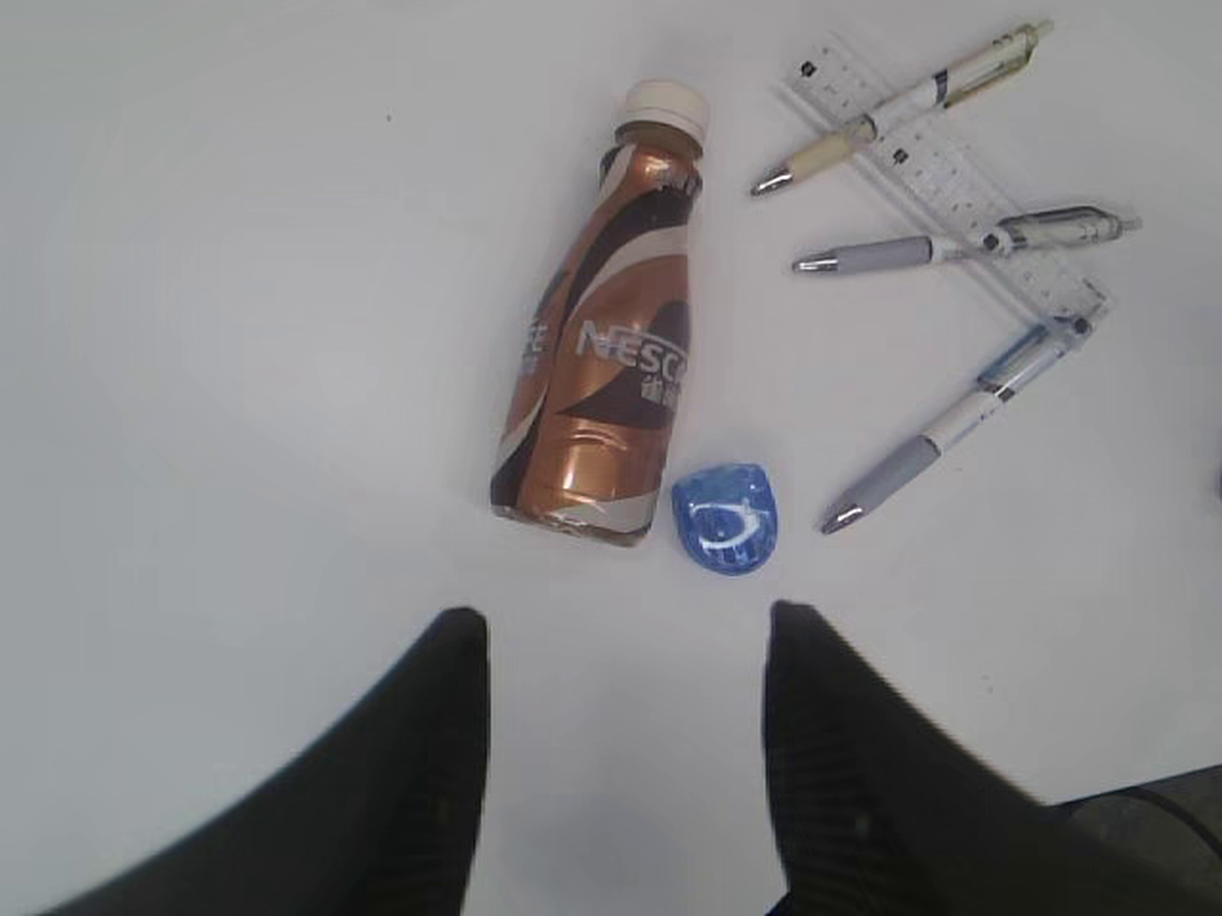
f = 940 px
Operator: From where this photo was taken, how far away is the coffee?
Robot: 307 mm
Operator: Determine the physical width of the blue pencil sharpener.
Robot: 38 mm
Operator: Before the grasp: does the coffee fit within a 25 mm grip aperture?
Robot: No
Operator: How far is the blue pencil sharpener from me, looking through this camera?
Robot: 347 mm
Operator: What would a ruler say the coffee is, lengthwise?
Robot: 164 mm
